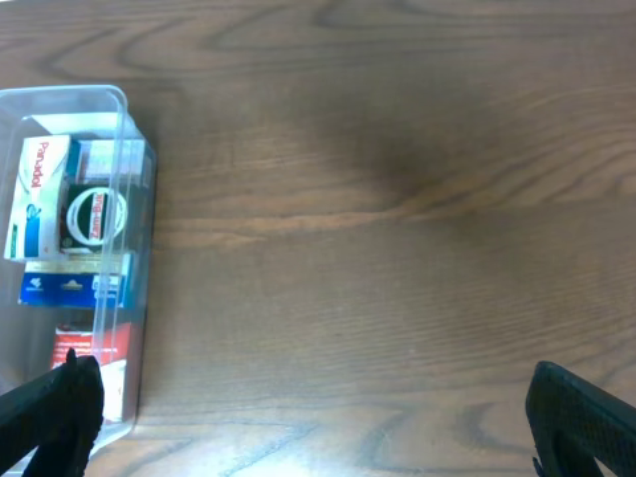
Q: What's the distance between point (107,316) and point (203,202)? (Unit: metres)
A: 0.147 metres
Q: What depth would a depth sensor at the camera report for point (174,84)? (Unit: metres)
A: 0.488 metres
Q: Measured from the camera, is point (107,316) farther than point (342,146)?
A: No
